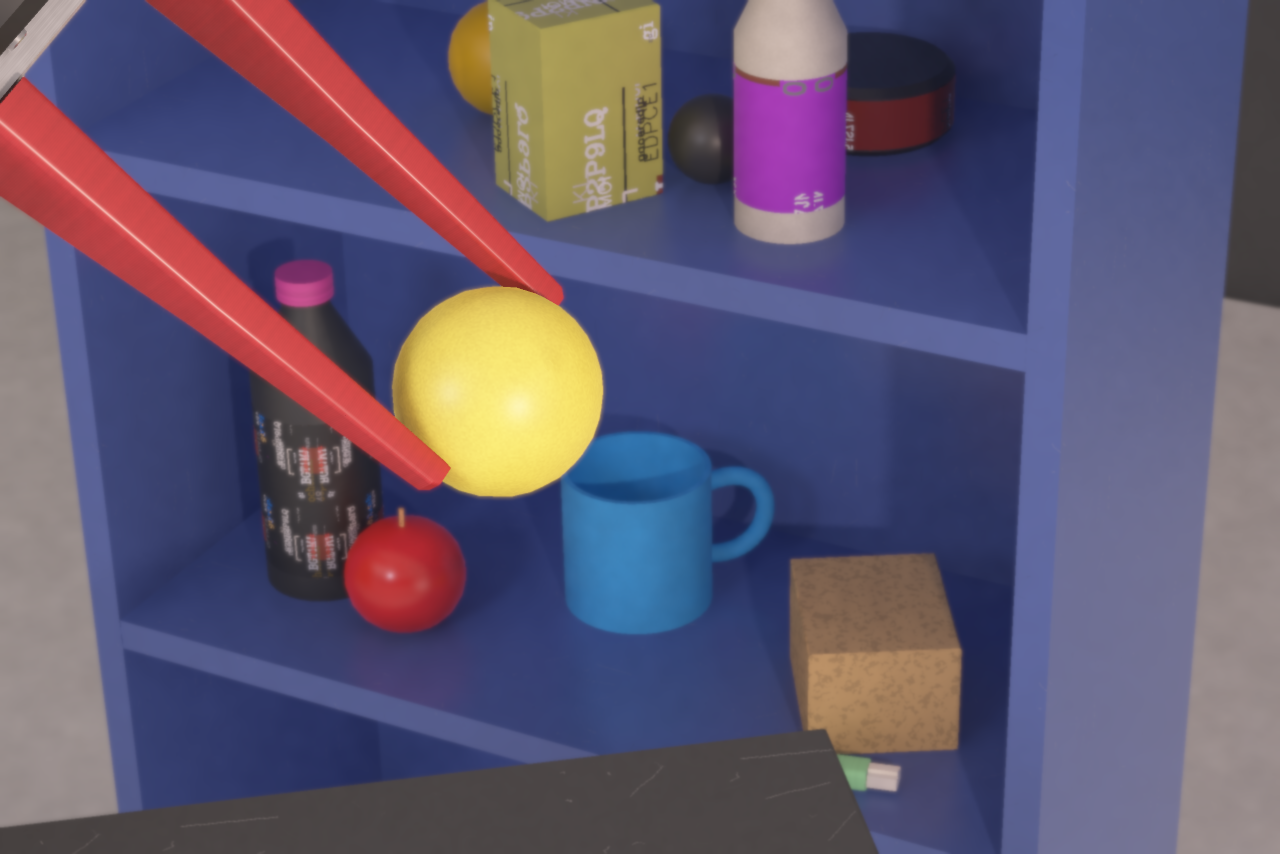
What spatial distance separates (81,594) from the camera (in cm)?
269.8

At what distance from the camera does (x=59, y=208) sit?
548 mm

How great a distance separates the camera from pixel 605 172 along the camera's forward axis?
134.3cm

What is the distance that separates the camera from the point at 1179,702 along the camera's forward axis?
5.054ft

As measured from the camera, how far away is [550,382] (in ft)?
1.874

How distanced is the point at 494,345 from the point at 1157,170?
773 millimetres

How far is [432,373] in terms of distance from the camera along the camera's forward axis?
1.877 feet

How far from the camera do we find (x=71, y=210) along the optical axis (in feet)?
1.793

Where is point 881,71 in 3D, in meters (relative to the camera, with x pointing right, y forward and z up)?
(0.117, 1.403, 0.172)

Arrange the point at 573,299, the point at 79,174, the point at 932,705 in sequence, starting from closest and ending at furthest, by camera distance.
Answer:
the point at 79,174 → the point at 932,705 → the point at 573,299

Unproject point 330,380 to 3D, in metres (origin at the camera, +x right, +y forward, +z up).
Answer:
(-0.060, 0.565, 0.009)

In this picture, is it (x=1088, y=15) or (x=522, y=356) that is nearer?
(x=522, y=356)

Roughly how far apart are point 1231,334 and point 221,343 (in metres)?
2.666

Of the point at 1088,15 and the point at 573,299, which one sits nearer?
the point at 1088,15

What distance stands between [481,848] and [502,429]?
42.5 cm

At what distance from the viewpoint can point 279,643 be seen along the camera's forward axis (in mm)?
1543
